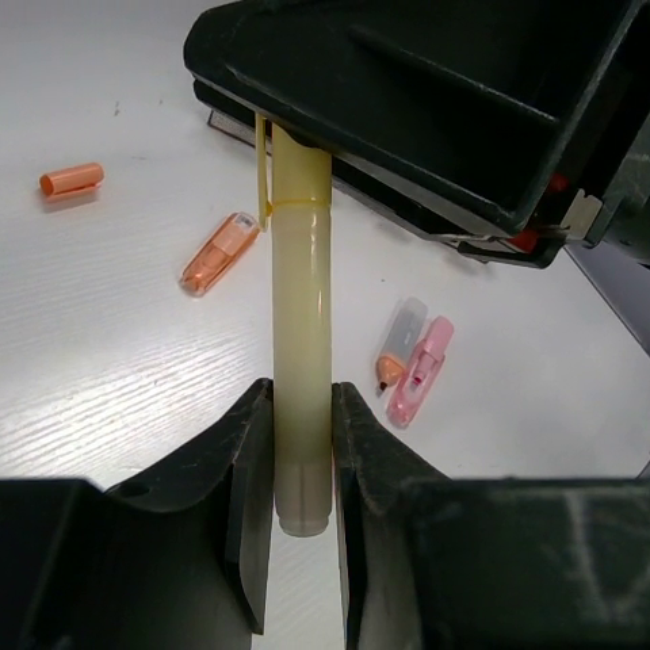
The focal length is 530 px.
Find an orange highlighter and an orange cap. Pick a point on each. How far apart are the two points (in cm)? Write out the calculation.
Orange highlighter: at (217, 252), depth: about 39.6 cm
Orange cap: at (72, 180), depth: about 36.1 cm
Difference across the image: about 10.3 cm
Depth difference = 39.6 - 36.1 = 3.5 cm
Total distance = sqrt(difference across the image^2 + depth difference^2) = sqrt(10.3^2 + 3.5^2) = 10.9 cm
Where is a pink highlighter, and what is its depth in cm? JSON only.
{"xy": [420, 373], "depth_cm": 42.8}
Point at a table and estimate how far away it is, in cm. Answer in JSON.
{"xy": [53, 352], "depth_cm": 31.7}
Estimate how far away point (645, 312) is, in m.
0.66
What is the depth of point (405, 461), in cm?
8.6
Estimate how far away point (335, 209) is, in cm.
49.5
